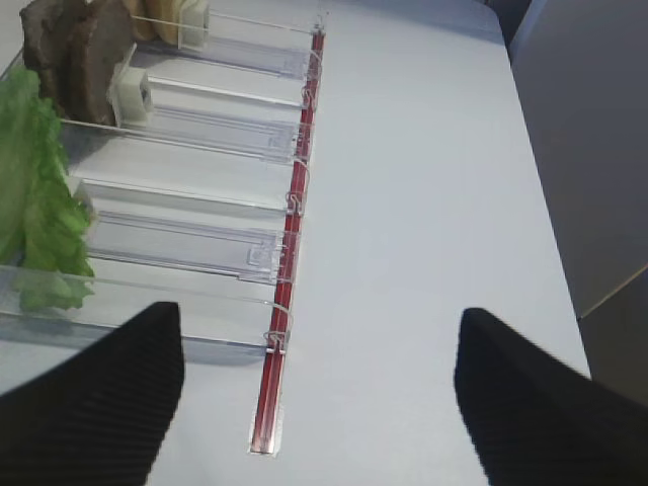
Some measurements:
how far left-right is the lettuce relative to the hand Left by 0.142 meters
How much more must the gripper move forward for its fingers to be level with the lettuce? 0.131 meters
